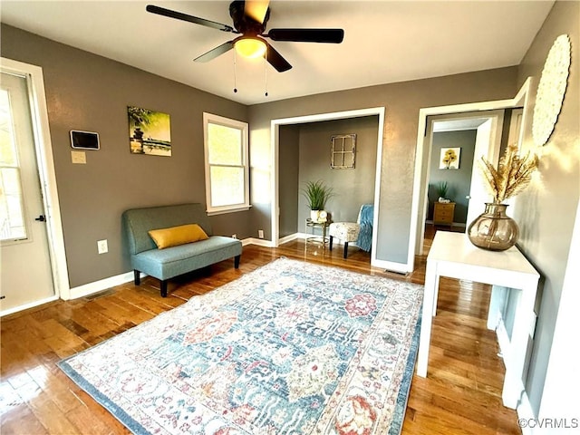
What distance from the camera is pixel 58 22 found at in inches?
79.8

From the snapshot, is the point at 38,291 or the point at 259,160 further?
the point at 259,160

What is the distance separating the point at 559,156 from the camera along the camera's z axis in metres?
1.34

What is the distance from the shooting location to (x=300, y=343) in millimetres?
1912

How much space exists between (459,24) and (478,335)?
2455 mm

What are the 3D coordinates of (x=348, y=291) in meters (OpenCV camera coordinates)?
(0.63, 0.79, 2.78)

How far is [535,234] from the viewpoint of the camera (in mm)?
1555

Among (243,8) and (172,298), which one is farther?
(172,298)

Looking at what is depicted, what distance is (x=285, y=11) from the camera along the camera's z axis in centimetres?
188

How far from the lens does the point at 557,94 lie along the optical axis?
1.43 metres

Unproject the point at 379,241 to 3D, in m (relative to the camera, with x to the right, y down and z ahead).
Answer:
(1.26, 0.34, 3.64)

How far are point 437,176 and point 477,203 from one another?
3336 mm

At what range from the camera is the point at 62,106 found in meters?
2.40

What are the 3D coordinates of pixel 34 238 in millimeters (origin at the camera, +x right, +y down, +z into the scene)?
(-2379, 199, 2410)

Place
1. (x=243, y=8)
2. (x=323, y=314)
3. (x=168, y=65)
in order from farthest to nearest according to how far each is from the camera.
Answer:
(x=168, y=65)
(x=323, y=314)
(x=243, y=8)

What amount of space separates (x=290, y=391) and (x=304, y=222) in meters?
4.00

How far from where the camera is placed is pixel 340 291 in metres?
2.77

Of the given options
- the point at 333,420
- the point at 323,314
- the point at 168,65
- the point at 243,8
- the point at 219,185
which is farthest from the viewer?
the point at 219,185

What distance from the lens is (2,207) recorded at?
2.21 metres

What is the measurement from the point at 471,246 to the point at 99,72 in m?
3.68

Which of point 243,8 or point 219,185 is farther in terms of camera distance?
point 219,185

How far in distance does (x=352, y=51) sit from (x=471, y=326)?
270 cm

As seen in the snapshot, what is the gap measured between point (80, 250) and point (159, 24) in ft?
7.34
